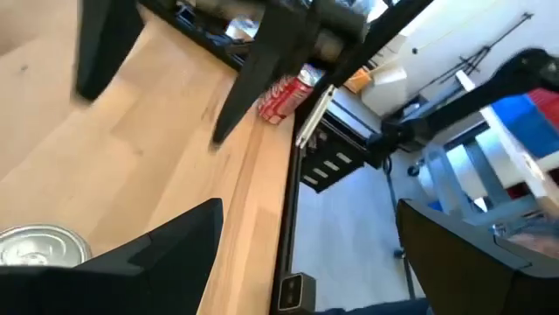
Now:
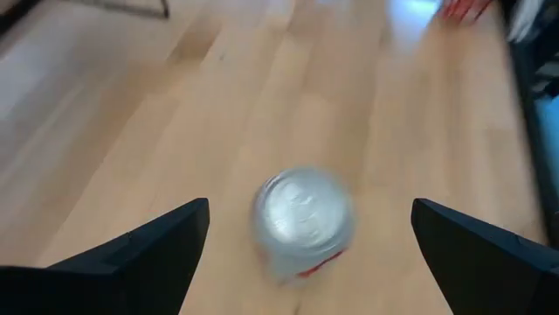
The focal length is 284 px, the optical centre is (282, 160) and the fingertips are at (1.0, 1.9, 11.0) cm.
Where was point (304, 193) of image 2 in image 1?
[41, 252]
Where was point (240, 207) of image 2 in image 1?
out of view
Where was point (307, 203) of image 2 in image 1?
[40, 262]
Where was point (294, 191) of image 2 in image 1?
[30, 249]
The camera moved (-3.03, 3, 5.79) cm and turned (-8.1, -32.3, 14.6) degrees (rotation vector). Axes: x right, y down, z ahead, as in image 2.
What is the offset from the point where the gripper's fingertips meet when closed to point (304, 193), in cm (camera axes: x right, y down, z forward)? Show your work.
Match in image 1: (41, 252)
Lens distortion: small
With the camera's turn undone = (41, 252) rotated by (8.1, 32.3, -14.6) degrees = (262, 220)
Parallax in x = 262 - 304 = -42 px
Pixels from centre = 262 - 282 = -20 px
Depth = (focal length * move right - pixels from centre * move ahead) / parallax = (284 * (-3.03) - (-20) * 5.79) / (-42) = (-860.52 - (-115.8)) / (-42) = -744.72 / (-42) = 17.7 cm
Right of the camera = (x - centre x) * depth / focal length = (304 - 282) * 17.7 / 284 = 1.4 cm
Down from the camera = (y - centre y) * depth / focal length = (193 - 160) * 17.7 / 284 = 2.1 cm
Offset = (right, down, depth) - fingertips = (1.4, 2.1, 17.7) - (1.0, 1.9, 11.0) = (0.4, 0.2, 6.7) cm
Would closing now pinch that exact spot? no
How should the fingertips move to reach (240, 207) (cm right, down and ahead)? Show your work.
Match in image 1: out of view, so can't triangulate
Depth by eye: about 28.9 cm
Right of the camera = (x - centre x) * depth / focal length = (240 - 282) * 28.9 / 284 = -4.3 cm
Down from the camera = (y - centre y) * depth / focal length = (207 - 160) * 28.9 / 284 = 4.8 cm
Offset = (right, down, depth) - fingertips = (-4.3, 4.8, 28.9) - (1.0, 1.9, 11.0) = (-5.3, 2.9, 17.9) cm
Would closing now pinch that exact spot? no
